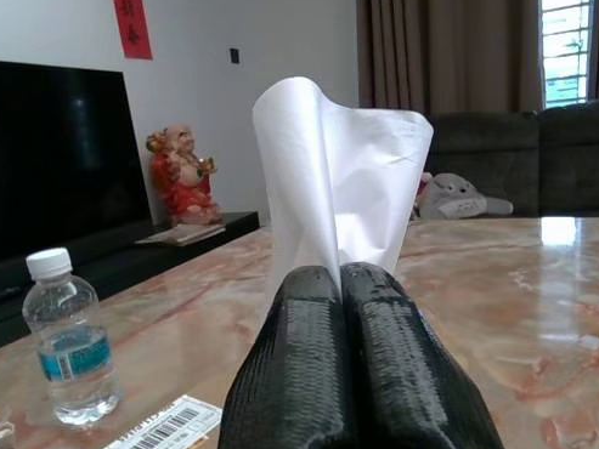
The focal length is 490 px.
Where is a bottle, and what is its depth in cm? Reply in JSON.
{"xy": [60, 306], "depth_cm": 36.1}
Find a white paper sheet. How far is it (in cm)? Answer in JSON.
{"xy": [344, 166], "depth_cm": 13.5}
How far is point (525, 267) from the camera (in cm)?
59.0
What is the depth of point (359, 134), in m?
0.14
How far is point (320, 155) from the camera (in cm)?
12.4
